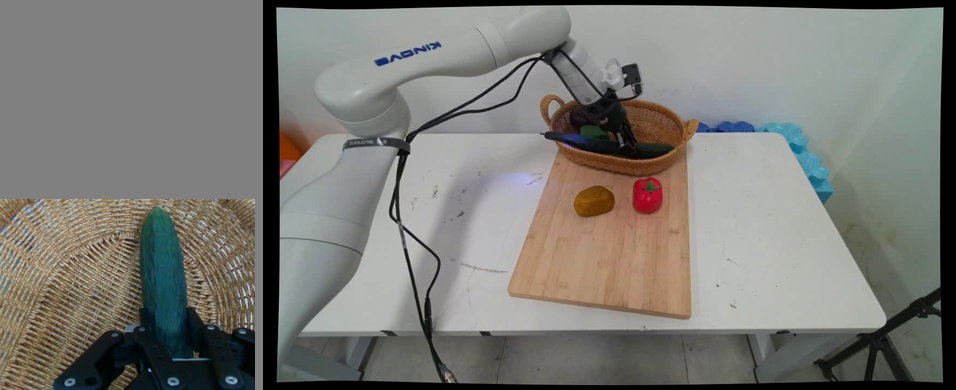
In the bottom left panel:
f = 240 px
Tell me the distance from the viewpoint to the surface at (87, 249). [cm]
Around 24.6 centimeters
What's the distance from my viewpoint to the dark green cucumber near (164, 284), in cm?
Around 18.1 centimeters
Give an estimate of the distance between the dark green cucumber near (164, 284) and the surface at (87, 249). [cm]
Around 10.2 centimeters
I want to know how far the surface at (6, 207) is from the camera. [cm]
Around 19.6 centimeters
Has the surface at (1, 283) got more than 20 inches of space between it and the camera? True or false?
False
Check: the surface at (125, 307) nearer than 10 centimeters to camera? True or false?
False
